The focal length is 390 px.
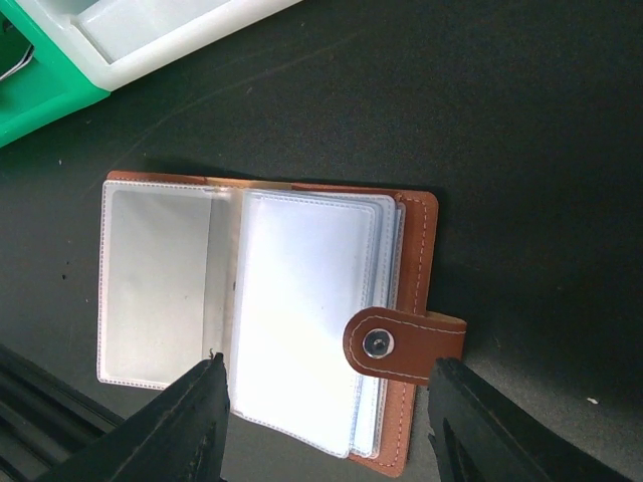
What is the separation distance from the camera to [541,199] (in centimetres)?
12.2

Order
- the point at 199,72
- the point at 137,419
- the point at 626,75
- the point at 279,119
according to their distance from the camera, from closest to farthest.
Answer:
the point at 137,419, the point at 626,75, the point at 279,119, the point at 199,72

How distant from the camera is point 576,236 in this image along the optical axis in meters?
0.118

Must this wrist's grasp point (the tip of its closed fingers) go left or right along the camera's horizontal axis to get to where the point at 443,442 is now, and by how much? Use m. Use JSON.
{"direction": "right", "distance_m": 0.024}

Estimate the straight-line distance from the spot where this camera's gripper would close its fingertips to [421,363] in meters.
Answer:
0.038

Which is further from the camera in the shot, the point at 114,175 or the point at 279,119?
the point at 114,175

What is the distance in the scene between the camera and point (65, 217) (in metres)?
0.241

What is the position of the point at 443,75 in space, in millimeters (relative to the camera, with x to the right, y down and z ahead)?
(43, -57, 134)

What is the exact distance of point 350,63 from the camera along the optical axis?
15.0cm

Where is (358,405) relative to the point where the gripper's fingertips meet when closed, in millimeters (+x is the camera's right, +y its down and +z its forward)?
(12, 25, 44)

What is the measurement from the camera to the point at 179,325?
0.172 m

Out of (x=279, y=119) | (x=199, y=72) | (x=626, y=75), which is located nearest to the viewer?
(x=626, y=75)

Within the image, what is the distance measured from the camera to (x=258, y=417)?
6.27 inches

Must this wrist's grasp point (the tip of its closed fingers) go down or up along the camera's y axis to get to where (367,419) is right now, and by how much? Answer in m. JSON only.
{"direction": "down", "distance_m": 0.030}

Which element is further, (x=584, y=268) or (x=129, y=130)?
(x=129, y=130)

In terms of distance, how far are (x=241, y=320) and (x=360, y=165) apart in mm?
79

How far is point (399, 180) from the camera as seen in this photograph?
0.143 meters

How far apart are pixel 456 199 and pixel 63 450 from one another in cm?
28.4

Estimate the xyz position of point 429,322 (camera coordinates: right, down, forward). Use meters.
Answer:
(0.034, 0.025, 0.120)

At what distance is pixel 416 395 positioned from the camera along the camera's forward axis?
0.141 metres

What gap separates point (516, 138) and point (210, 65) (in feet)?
0.448

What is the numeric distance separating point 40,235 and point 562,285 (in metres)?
0.291

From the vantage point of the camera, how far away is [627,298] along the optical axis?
112 millimetres

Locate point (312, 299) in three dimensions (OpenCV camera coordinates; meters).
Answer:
(-0.002, 0.021, 0.145)

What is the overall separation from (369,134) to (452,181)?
1.41 inches

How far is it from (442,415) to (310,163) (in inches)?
4.19

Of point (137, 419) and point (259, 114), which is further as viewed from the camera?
point (259, 114)
